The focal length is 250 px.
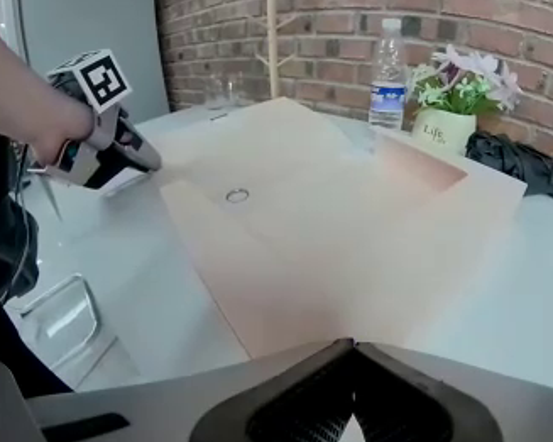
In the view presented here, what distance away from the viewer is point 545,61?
24.6cm

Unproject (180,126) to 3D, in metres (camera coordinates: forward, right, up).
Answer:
(0.668, -0.262, 0.244)

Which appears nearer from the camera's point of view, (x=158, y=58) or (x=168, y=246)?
(x=168, y=246)

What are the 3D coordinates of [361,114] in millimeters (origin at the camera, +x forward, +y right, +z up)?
(588, 202, 272)

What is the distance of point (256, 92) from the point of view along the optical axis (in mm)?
791

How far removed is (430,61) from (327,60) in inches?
10.28

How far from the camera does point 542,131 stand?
307 millimetres

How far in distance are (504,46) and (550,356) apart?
0.522m

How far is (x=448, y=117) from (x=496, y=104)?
9.3 cm

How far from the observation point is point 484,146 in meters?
0.270

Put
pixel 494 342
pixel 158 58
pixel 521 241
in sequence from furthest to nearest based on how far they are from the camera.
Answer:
pixel 158 58, pixel 521 241, pixel 494 342

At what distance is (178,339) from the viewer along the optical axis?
20.2 centimetres

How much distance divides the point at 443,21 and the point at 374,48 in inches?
6.49

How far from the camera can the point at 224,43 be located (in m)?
0.776

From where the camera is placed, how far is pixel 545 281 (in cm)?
16.3

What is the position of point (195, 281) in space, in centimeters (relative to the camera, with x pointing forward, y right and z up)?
(24.5, -7.8, -5.7)

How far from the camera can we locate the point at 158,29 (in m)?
0.985

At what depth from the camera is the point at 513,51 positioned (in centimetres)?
28.3

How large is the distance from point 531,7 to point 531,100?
182 millimetres

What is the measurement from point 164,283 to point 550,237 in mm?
448

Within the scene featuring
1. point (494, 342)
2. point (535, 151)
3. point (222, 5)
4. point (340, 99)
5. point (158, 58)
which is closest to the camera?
point (494, 342)

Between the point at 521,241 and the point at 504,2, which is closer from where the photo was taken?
the point at 521,241

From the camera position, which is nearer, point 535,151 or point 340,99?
point 535,151
